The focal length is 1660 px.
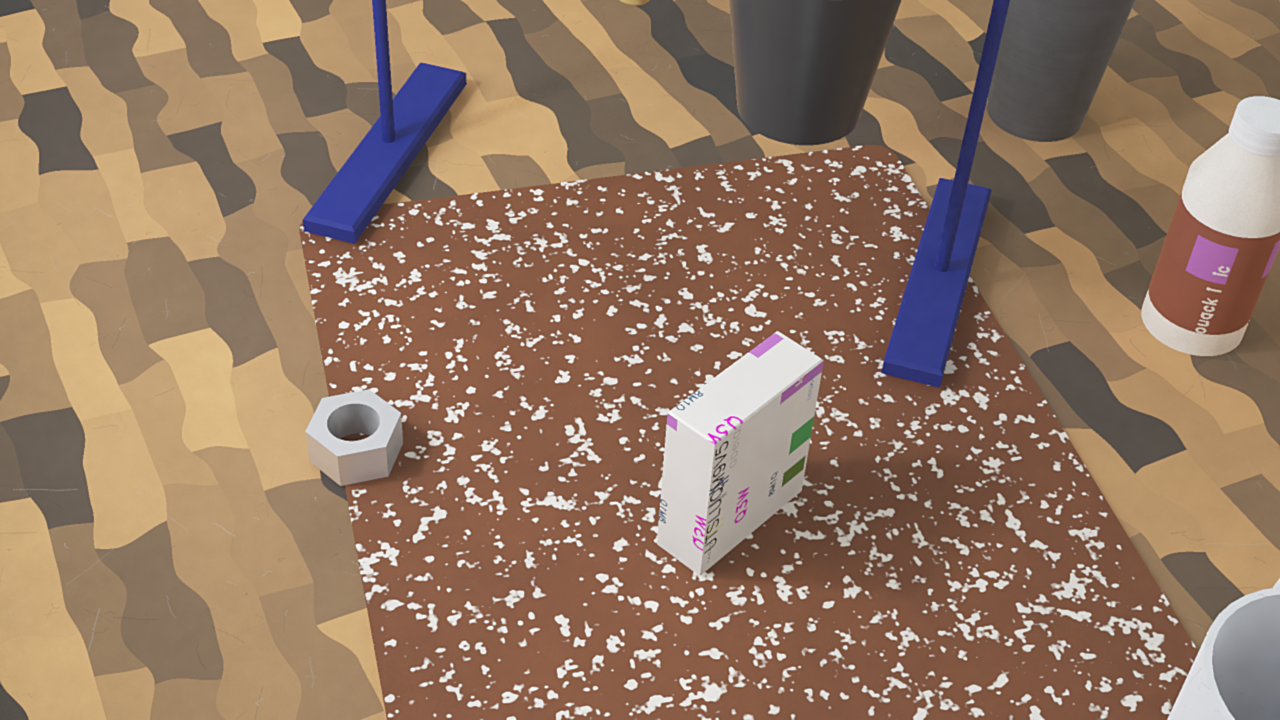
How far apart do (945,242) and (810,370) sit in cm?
18.6

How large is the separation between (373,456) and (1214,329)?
1.405ft

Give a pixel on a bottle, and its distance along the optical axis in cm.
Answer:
[1220, 238], 81.1 cm

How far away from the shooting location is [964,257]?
2.916 ft

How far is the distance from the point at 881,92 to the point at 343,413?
420mm

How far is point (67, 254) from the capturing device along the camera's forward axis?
0.88m

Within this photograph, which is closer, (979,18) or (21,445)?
(21,445)

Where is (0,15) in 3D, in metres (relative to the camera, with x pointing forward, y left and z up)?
(1.038, 0.399, 0.215)

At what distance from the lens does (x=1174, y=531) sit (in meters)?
0.77

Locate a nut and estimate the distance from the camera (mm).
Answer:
[350,421], 785 mm

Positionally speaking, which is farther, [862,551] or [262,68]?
[262,68]

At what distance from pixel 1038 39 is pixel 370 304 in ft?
1.32

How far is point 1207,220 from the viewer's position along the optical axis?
81.0 cm

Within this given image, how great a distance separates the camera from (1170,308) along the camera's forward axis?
85.3cm

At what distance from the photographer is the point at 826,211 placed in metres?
0.93

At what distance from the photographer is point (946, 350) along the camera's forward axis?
836 mm

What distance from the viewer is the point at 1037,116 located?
3.207ft

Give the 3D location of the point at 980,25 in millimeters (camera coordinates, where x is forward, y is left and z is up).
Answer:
(1082, -221, 218)

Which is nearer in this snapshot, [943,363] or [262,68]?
[943,363]
